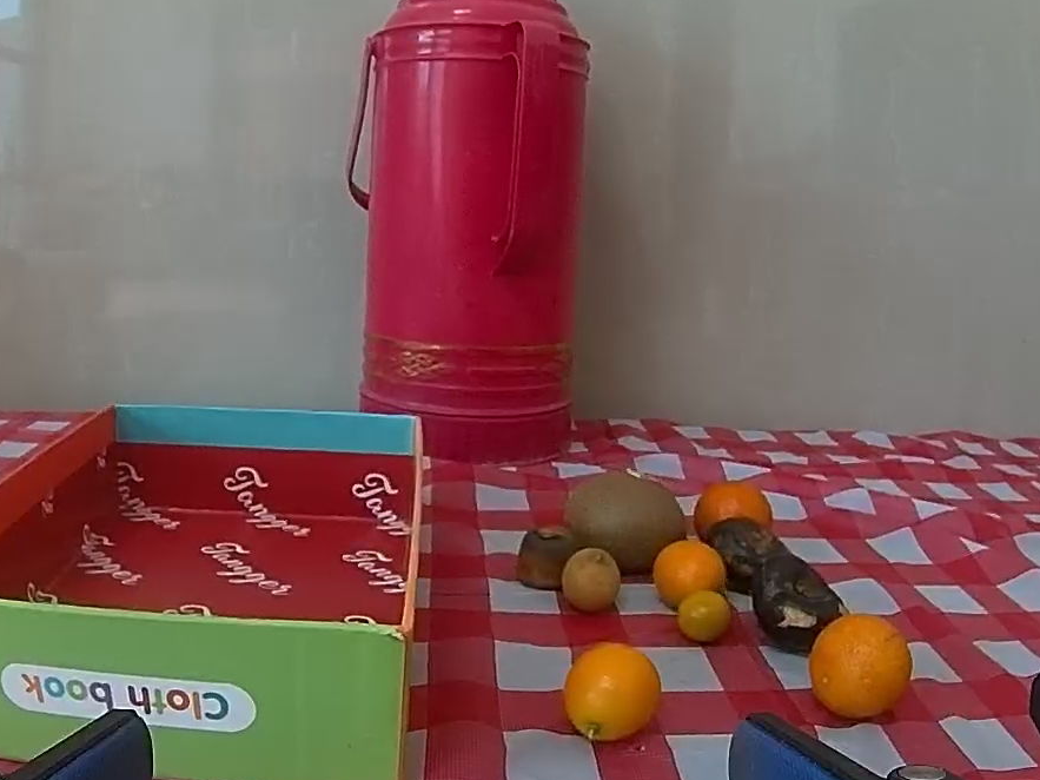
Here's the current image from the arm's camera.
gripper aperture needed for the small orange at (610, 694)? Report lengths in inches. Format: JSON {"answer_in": 1.3}
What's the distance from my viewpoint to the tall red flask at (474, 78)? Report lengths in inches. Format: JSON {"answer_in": 19.1}
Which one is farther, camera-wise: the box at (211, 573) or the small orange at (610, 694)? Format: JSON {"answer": "box"}
